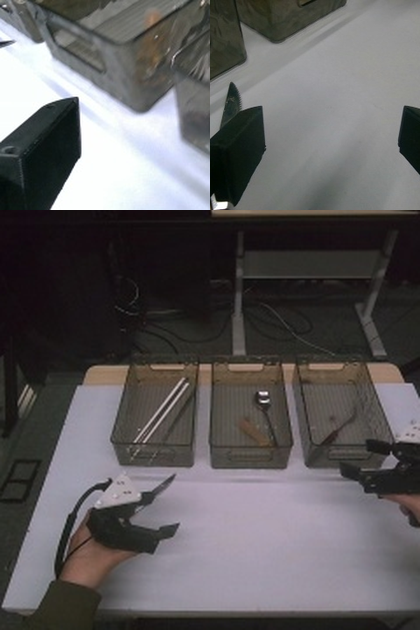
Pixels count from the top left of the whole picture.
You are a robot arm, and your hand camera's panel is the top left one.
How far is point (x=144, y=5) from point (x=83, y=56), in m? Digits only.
0.144
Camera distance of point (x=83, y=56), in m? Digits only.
0.278
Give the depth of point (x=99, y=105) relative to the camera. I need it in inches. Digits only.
10.4
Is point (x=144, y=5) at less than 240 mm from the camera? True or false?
False
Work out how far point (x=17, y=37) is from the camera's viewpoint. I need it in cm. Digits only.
38.5
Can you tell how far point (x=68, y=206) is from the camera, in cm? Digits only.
20.6
